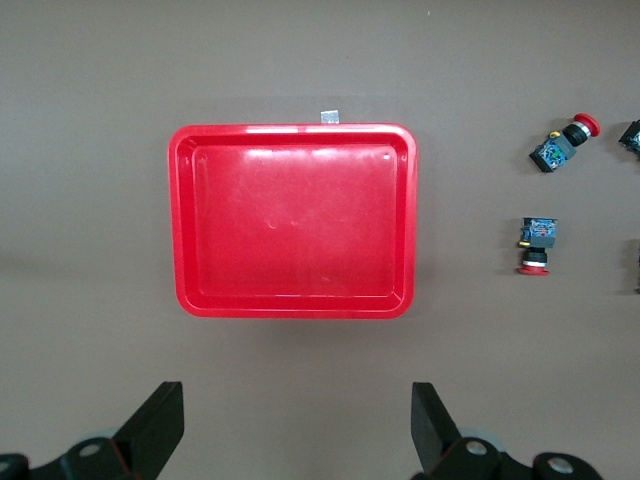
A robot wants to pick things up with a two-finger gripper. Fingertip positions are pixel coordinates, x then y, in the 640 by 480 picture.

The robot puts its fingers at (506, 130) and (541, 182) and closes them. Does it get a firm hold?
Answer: No

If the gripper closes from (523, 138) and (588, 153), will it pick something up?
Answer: Yes

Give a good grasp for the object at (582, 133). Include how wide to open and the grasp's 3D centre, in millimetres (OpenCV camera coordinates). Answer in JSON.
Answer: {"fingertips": [[546, 124], [574, 159]], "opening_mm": 61, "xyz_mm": [318, -137, 516]}

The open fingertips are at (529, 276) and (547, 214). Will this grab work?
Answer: Yes

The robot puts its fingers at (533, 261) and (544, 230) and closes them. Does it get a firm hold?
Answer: No

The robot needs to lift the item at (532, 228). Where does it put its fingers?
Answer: [[522, 275], [549, 215]]

